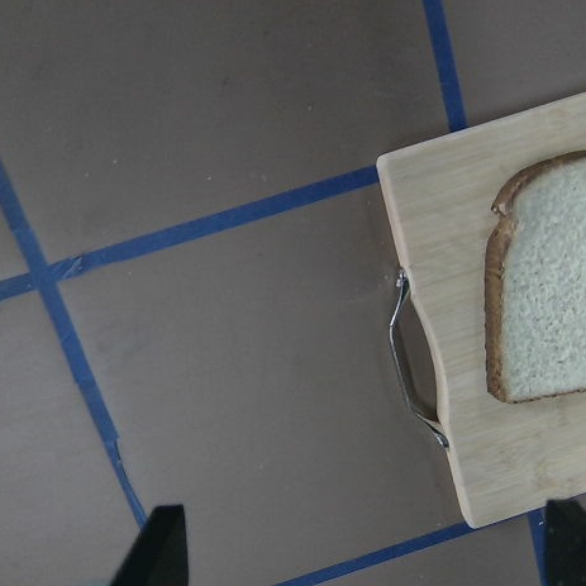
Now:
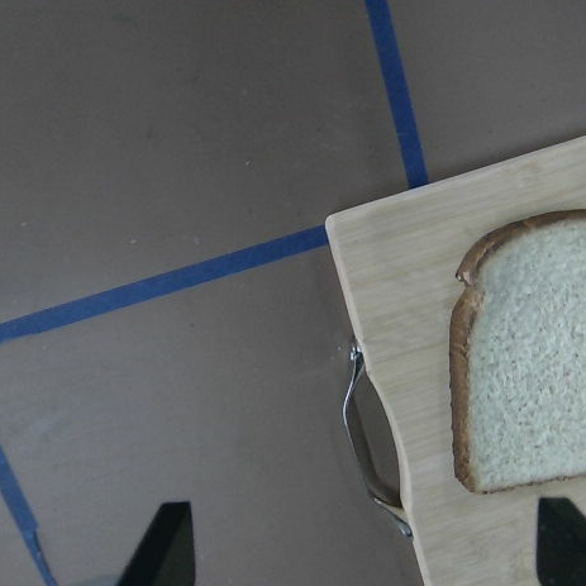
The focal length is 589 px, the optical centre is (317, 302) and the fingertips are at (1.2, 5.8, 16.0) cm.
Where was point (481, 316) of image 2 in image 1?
[514, 243]
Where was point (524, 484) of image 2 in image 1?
[549, 395]
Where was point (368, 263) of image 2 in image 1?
[416, 197]
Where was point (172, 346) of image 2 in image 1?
[241, 273]
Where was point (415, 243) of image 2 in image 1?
[457, 179]
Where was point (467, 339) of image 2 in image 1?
[502, 264]
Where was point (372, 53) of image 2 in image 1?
[420, 12]
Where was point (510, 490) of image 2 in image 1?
[537, 400]
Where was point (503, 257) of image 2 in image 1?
[534, 190]
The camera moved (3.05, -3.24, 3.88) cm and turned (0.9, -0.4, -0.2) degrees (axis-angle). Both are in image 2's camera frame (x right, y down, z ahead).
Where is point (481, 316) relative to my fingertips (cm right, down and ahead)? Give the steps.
Match in image 1: (514, 243)
Lens distortion: small
With the camera's turn undone = (514, 243) rotated by (-0.9, 0.4, 0.2) degrees = (518, 253)
Disparity in y = 253 - 316 = -63 px
Pixels from centre = 253 - 302 = -49 px
Depth = (focal length * move down - pixels from centre * move ahead) / disparity = (589 * (-3.24) - (-49) * 3.88) / (-63) = (-1908.36 - (-190.12)) / (-63) = -1718.24 / (-63) = 27.3 cm
Right of the camera = (x - centre x) * depth / focal length = (481 - 317) * 27.3 / 589 = 7.6 cm
Down from the camera = (y - centre y) * depth / focal length = (316 - 302) * 27.3 / 589 = 0.6 cm
Offset = (right, down, depth) - fingertips = (7.6, 0.6, 27.3) - (1.2, 5.8, 16.0) = (6.4, -5.2, 11.3) cm
Between the fingers? no
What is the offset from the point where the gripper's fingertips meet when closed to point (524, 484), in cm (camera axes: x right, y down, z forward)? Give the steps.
Match in image 1: (549, 395)
Lens distortion: small
With the camera's turn undone = (549, 395) rotated by (-0.9, 0.4, 0.2) degrees = (554, 406)
Disparity in y = 406 - 484 = -78 px
Pixels from centre = 406 - 302 = 104 px
Depth = (focal length * move down - pixels from centre * move ahead) / disparity = (589 * (-3.24) - 104 * 3.88) / (-78) = (-1908.36 - 403.52) / (-78) = -2311.88 / (-78) = 29.6 cm
Right of the camera = (x - centre x) * depth / focal length = (524 - 317) * 29.6 / 589 = 10.4 cm
Down from the camera = (y - centre y) * depth / focal length = (484 - 302) * 29.6 / 589 = 9.1 cm
Offset = (right, down, depth) - fingertips = (10.4, 9.1, 29.6) - (1.2, 5.8, 16.0) = (9.2, 3.3, 13.6) cm
Between the fingers? no
